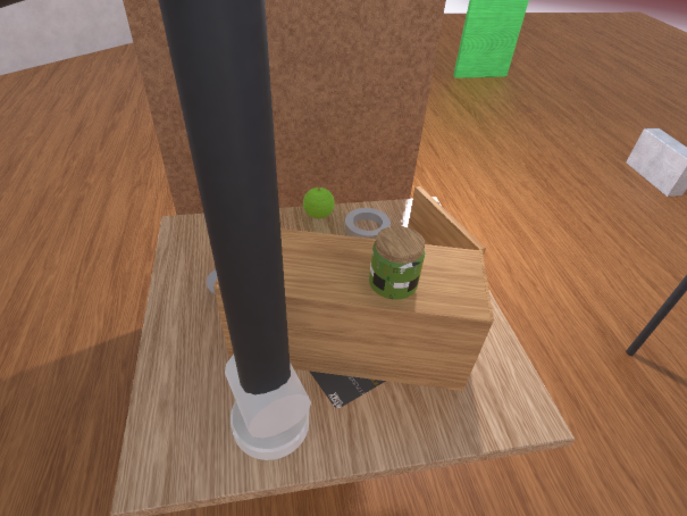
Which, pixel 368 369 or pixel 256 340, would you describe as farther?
pixel 368 369

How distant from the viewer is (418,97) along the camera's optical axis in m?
1.315

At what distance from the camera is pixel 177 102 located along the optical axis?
3.927ft

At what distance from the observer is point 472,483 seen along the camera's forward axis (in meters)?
1.317

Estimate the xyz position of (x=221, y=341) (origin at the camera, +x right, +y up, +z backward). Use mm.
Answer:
(-240, -165, -890)

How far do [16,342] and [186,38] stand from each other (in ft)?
5.617

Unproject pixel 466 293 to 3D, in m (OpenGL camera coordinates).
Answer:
(0.201, -0.059, -0.742)

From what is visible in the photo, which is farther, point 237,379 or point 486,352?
point 486,352

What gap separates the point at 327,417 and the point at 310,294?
228mm

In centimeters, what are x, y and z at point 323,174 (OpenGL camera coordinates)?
(-6.4, 26.3, -143.1)

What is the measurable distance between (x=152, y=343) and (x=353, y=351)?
400 millimetres

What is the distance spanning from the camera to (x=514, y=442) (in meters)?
0.769

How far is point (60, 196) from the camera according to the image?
87.99 inches

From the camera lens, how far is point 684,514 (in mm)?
1288

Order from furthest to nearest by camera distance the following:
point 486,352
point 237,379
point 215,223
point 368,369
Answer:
point 486,352 → point 368,369 → point 237,379 → point 215,223

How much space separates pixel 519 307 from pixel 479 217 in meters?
0.592

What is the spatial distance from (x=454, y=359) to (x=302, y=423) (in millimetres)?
278

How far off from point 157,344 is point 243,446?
0.293m

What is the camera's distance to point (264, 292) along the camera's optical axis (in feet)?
1.645

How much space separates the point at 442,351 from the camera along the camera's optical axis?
766mm

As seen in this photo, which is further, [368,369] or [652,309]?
[652,309]

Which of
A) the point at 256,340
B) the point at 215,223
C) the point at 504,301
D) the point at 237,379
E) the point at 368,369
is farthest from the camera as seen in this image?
the point at 504,301

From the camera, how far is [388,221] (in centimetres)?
116.4
